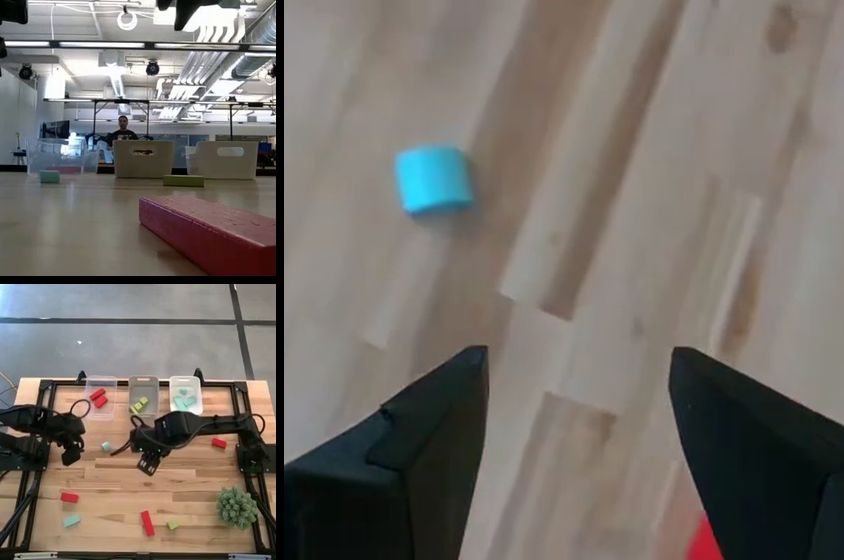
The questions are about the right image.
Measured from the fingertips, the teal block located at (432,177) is 0.178 meters away.
